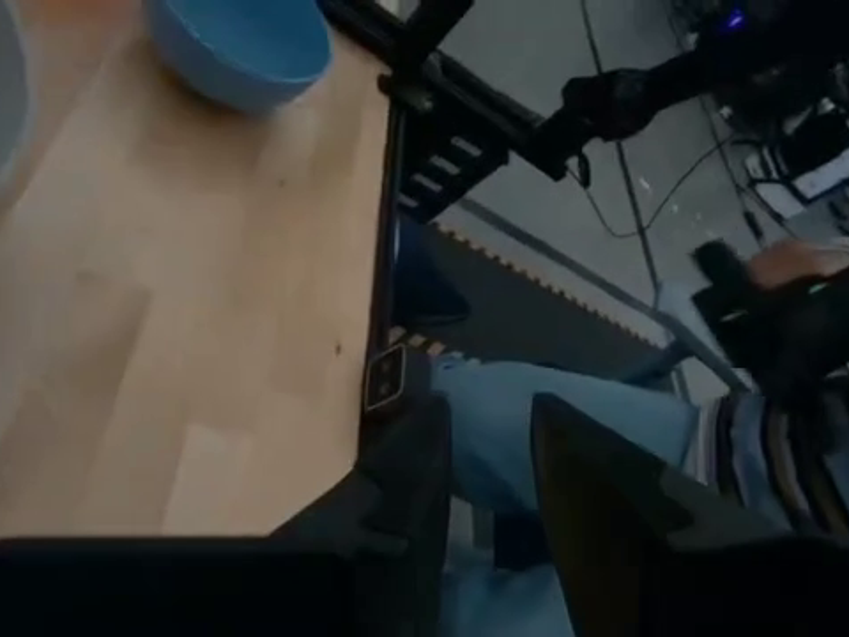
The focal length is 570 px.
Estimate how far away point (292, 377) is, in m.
0.420
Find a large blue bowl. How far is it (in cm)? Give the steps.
Location: (246, 46)
Endpoints: (163, 57), (329, 57)
Size in pixels = 329 - 163 = 166 px
Physical size ≈ 14.1 cm
Distance from the camera = focal length · physical size / size in pixels = 570 · 14.1 / 166 = 48.4 cm
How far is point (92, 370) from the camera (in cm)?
33.4
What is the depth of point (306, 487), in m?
0.389
